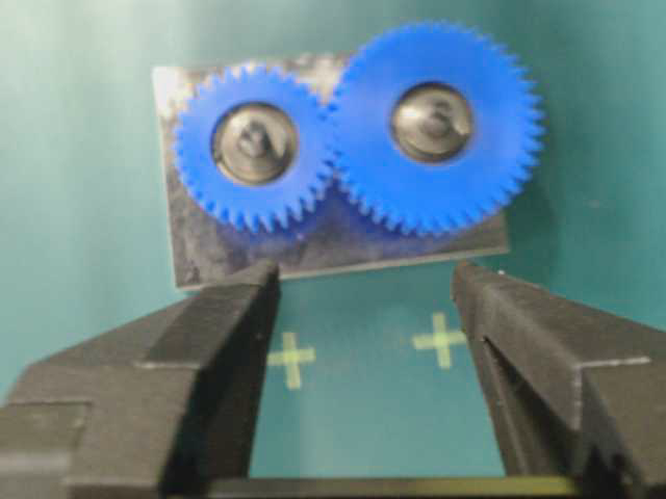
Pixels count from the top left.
Input: What width must the gripper clear to close on the silver washer at pixel (431, 120) in centimetres? Tell me briefly.
Output: roughly 3.2 centimetres
